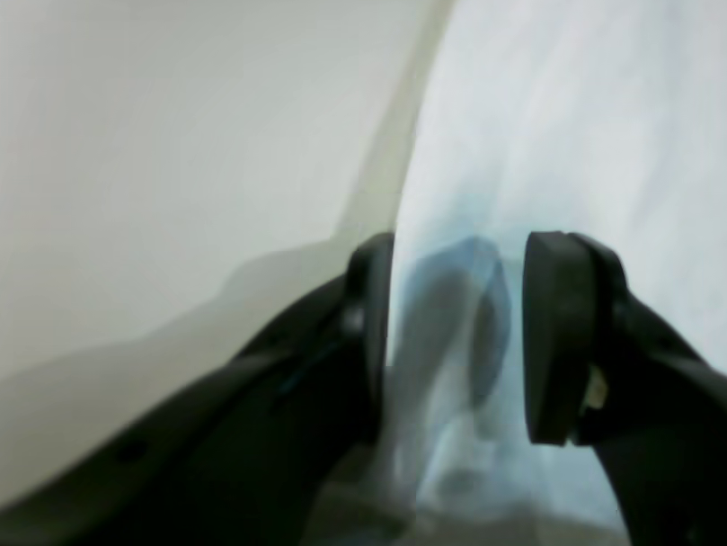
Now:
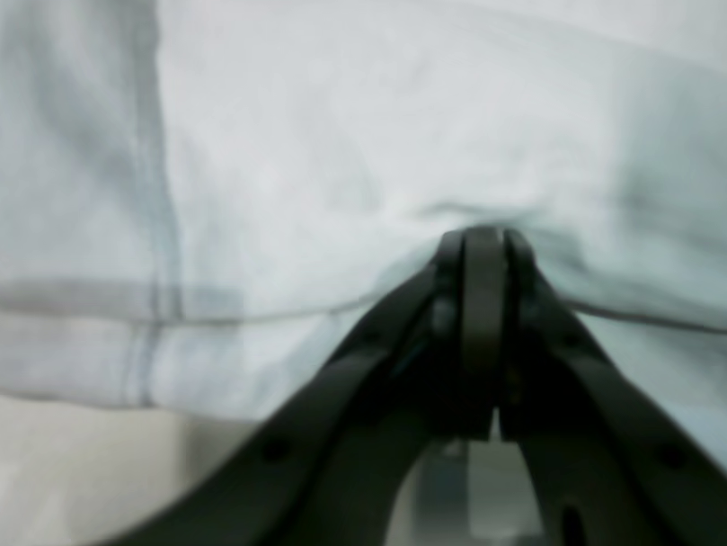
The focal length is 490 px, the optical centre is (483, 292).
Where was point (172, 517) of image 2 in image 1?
on the gripper
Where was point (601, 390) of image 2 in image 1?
on the gripper
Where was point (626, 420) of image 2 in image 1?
on the gripper
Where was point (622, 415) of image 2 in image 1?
on the gripper
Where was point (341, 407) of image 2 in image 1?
on the gripper
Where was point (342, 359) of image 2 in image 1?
on the gripper
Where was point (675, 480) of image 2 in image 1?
on the gripper
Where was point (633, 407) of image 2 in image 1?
on the gripper
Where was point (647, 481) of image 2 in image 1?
on the gripper
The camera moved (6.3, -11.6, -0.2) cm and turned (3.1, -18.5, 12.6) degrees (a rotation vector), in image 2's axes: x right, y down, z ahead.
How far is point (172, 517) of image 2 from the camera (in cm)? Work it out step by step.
Match in image 1: it moves with the camera, so can't triangulate
Estimated depth ~ 5.3 cm
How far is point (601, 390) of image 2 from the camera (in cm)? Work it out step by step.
Match in image 1: it moves with the camera, so can't triangulate
Estimated depth ~ 7.3 cm
